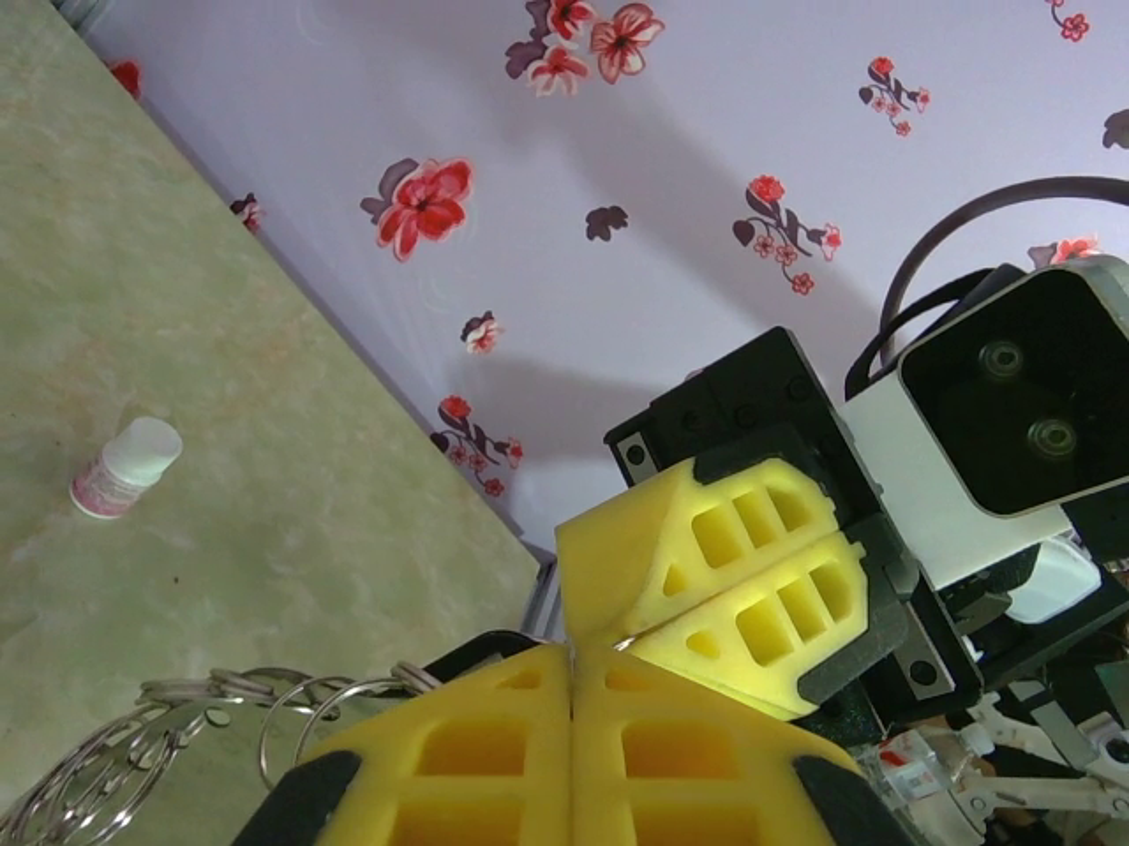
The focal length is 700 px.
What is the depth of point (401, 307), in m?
0.716
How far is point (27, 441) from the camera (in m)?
0.334
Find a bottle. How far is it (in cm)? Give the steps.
Location: (131, 462)
Edges: (83, 511), (169, 425)
Span in the image = √((169 - 83)² + (511 - 425)²) = 122 px
True span ≈ 5.8 cm
Distance = focal length × true span / span in the image = 700 × 5.8 / 122 = 33.3 cm
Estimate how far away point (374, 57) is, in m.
0.659
